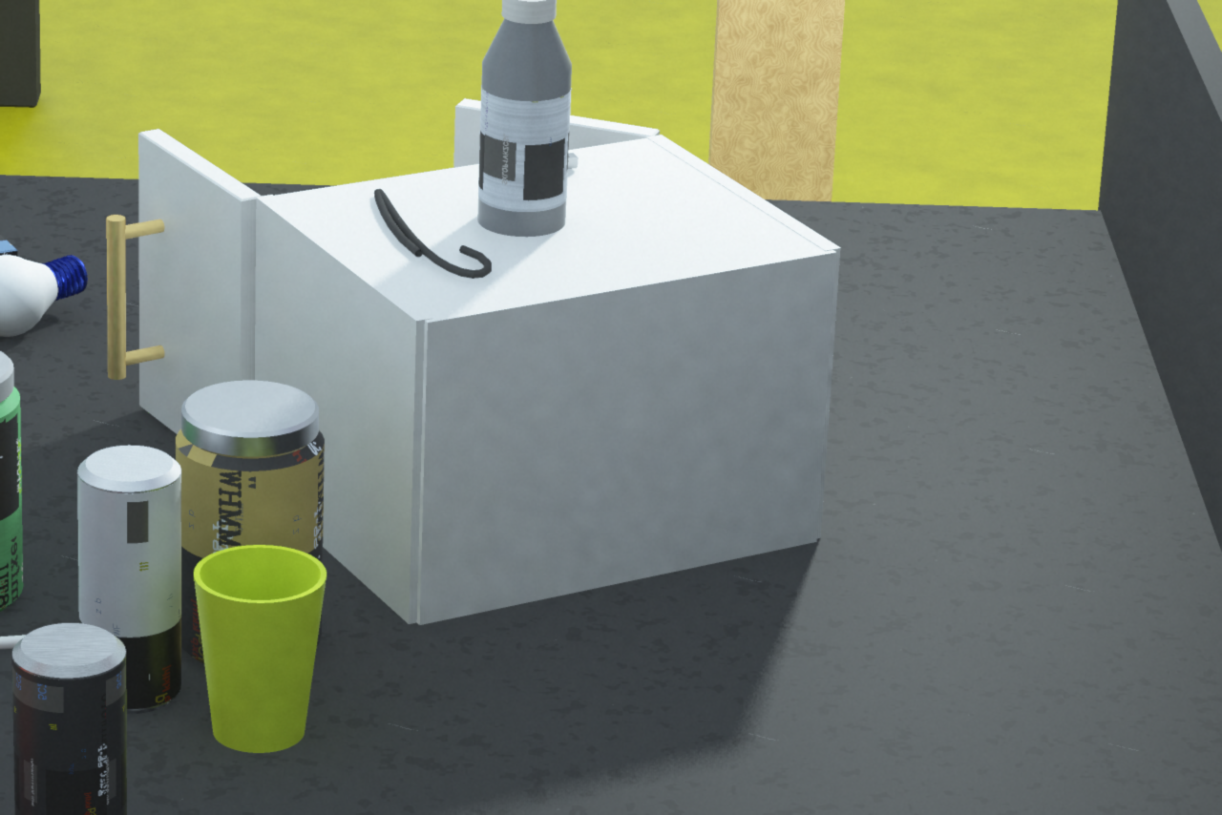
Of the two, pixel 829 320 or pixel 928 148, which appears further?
pixel 928 148

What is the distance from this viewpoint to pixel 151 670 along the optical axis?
7.121 feet

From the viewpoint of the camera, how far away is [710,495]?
7.737ft

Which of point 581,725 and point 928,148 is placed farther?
point 928,148

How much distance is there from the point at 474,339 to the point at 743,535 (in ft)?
0.769

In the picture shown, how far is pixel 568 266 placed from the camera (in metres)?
2.301

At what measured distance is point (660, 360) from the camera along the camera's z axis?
2305mm

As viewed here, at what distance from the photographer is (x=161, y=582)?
2154mm

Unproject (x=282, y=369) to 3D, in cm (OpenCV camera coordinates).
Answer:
(-18.8, -2.2, 238.6)

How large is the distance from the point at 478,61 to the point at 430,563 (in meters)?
2.965

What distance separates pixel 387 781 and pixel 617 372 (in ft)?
0.960

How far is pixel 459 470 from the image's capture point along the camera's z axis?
2265 mm

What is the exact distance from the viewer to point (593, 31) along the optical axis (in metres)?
5.322

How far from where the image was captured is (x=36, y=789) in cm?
196.3

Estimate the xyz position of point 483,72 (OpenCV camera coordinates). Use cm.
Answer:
(-7.1, -18.7, 231.9)

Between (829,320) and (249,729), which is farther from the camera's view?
(829,320)

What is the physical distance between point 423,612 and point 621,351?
0.590 ft

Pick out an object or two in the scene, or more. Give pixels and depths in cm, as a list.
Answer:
- can [134, 564]: 214.3 cm
- cup [259, 642]: 211.5 cm
